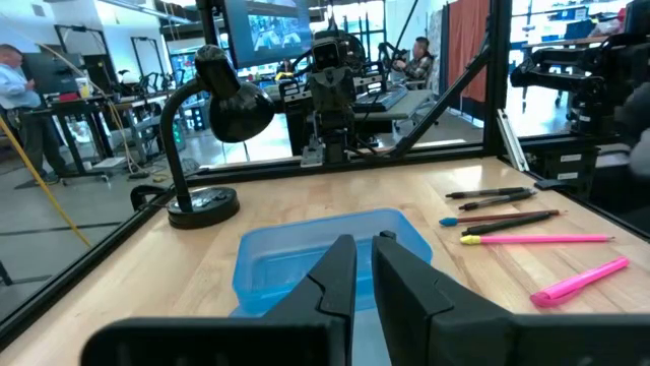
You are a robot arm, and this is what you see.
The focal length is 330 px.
Input: Which is the closer one to the gripper tips, the pink highlighter or the thin pink pencil? Reply in plain English.
Output: The pink highlighter.
